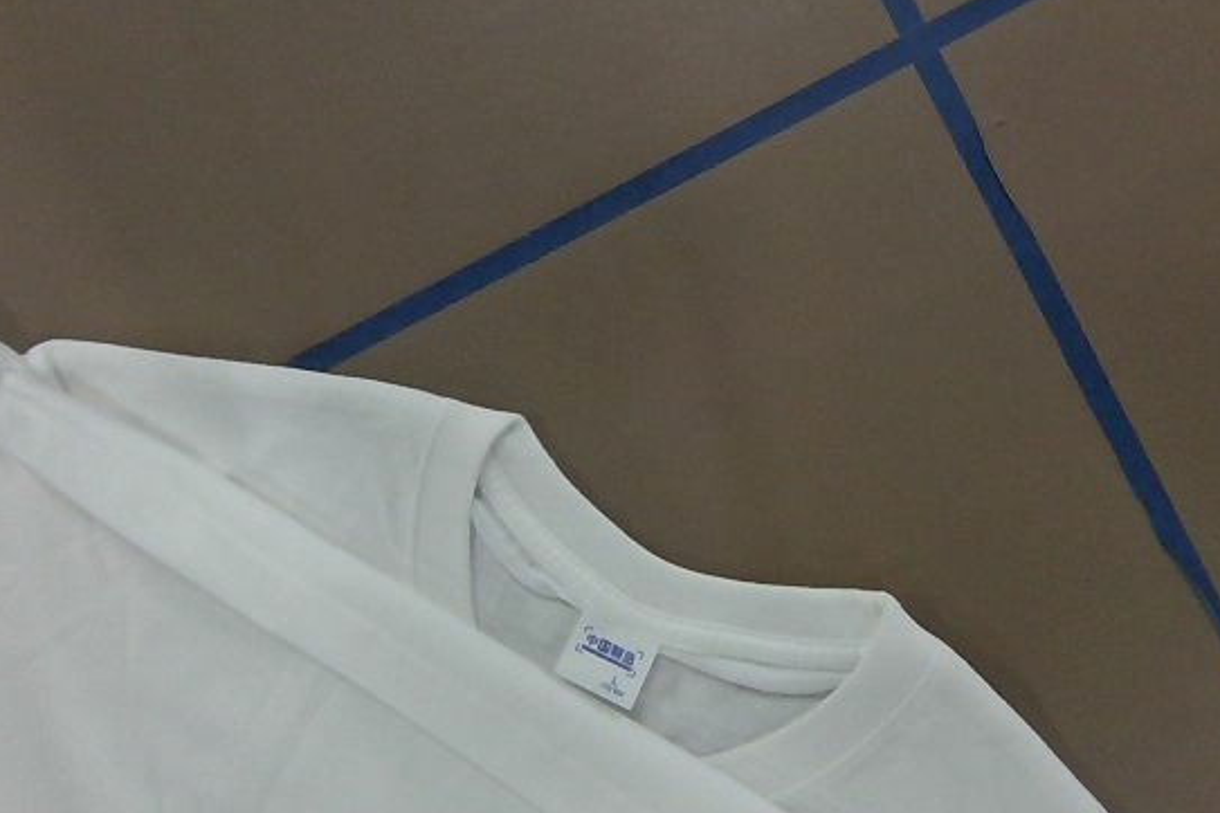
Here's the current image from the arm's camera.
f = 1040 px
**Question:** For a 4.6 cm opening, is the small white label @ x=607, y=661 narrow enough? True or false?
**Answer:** True

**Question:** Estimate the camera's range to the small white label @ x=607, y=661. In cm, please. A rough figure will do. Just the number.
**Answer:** 36

